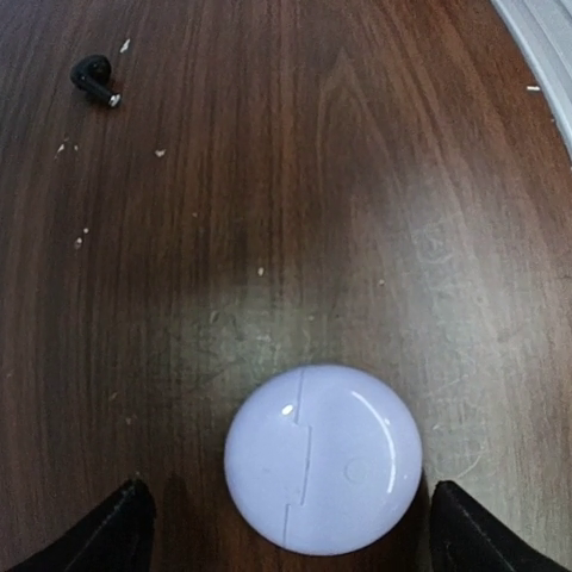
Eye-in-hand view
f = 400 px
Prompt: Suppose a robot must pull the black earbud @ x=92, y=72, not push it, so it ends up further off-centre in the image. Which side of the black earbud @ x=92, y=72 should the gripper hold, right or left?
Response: left

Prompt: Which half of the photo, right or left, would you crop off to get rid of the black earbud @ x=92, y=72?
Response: left

